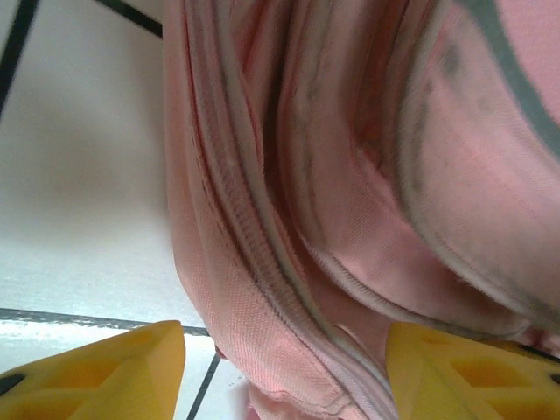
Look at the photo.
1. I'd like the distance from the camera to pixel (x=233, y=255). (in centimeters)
8.7 cm.
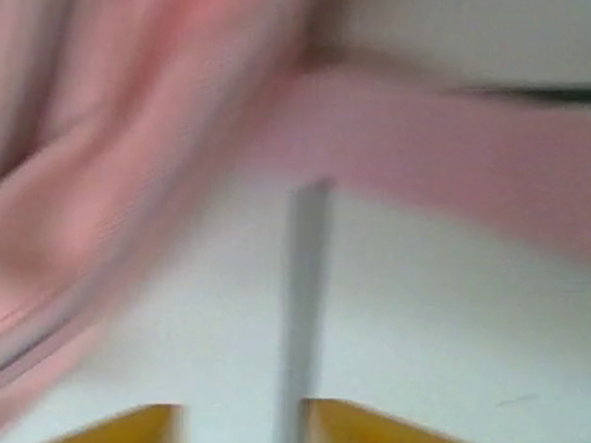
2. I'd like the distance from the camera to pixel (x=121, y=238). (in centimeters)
13.2 cm.
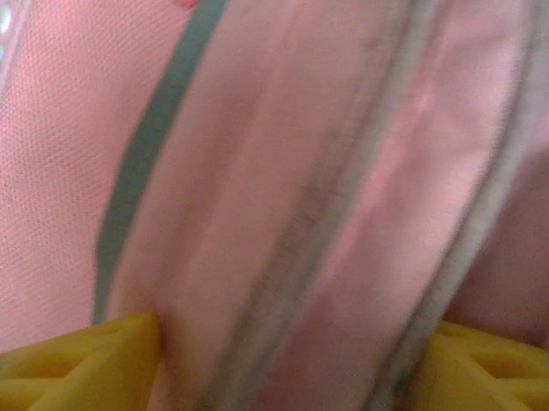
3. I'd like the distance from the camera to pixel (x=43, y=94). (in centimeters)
11.7 cm.
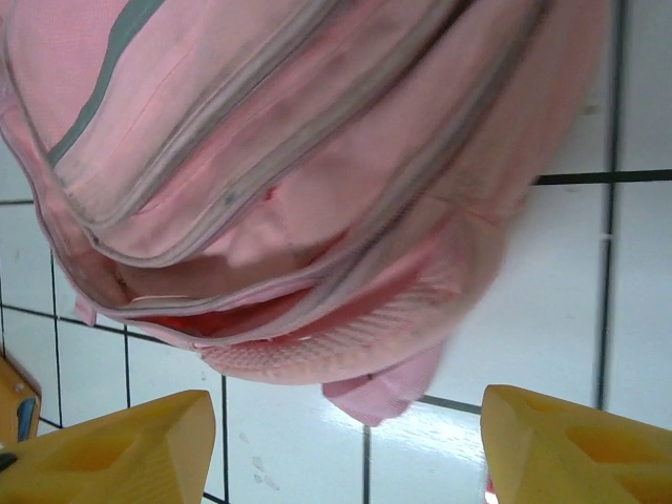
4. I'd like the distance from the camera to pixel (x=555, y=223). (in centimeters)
16.2 cm.
